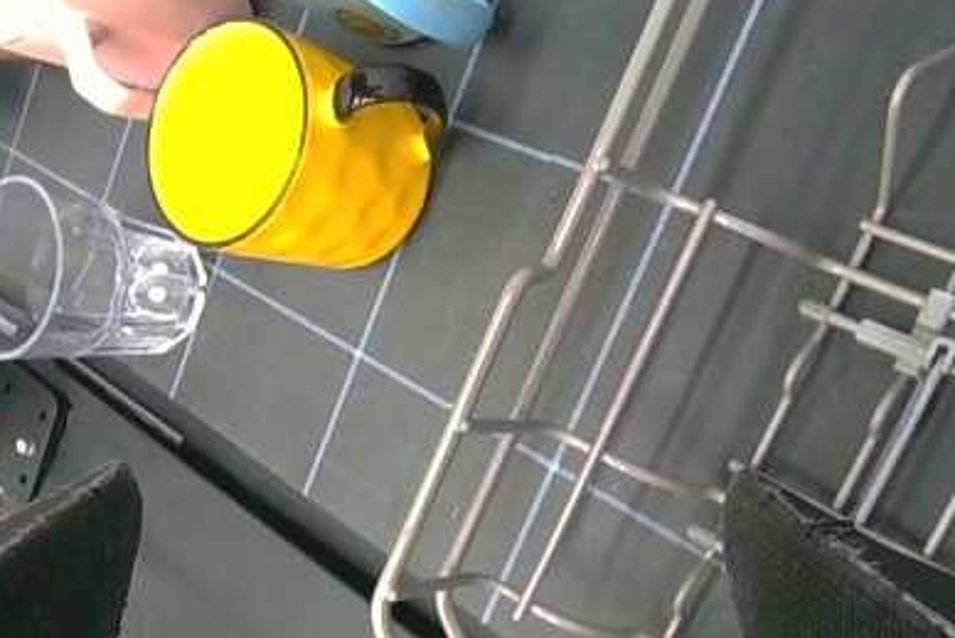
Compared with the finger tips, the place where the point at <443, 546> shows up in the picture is lower.
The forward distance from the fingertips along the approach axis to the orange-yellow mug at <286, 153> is 7.7 inches.
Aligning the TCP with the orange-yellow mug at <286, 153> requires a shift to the left.
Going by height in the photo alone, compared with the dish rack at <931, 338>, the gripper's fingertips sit lower.
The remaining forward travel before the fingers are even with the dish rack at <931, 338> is 4.3 inches.
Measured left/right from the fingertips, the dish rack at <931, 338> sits 5.8 inches right.
